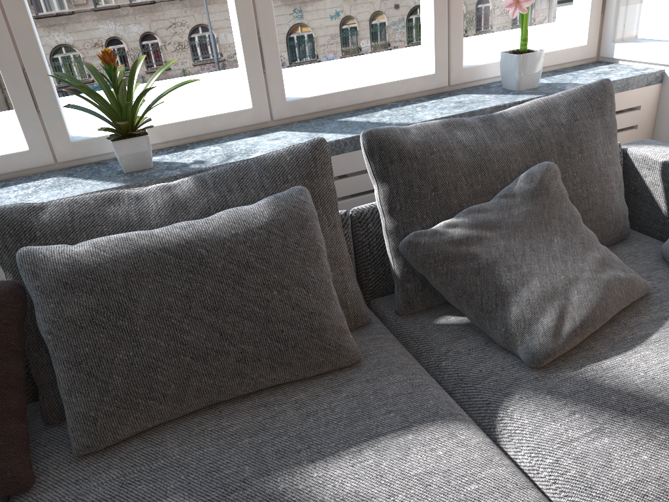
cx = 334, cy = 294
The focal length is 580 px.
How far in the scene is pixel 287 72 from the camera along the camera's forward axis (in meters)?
48.0

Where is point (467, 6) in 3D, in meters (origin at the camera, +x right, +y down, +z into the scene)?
(10.36, -22.44, 45.00)

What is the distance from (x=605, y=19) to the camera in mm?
2253

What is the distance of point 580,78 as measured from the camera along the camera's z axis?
2101mm

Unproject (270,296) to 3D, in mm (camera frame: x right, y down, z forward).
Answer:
(-142, 4, 1271)

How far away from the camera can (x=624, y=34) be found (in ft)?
83.5

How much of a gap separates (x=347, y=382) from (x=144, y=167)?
88cm

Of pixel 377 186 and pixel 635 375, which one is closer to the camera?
pixel 635 375

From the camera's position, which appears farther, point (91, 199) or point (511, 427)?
point (91, 199)

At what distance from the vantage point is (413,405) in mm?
1234

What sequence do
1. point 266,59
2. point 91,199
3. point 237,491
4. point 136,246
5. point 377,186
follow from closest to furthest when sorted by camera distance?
point 237,491 → point 136,246 → point 91,199 → point 377,186 → point 266,59

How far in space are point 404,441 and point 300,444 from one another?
0.21 metres

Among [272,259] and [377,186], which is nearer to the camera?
[272,259]

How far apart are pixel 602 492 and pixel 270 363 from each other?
2.27 ft

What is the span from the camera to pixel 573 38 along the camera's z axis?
27.0 m

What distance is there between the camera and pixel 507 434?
46.2 inches

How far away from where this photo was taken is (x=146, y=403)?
47.2 inches

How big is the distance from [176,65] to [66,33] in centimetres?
907

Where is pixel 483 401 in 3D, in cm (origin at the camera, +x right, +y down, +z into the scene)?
(32, 23, 126)

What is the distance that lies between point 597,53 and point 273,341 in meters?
1.94

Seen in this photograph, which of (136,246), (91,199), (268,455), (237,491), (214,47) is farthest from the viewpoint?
(214,47)

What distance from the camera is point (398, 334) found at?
155 cm

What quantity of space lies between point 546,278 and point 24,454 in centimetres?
120
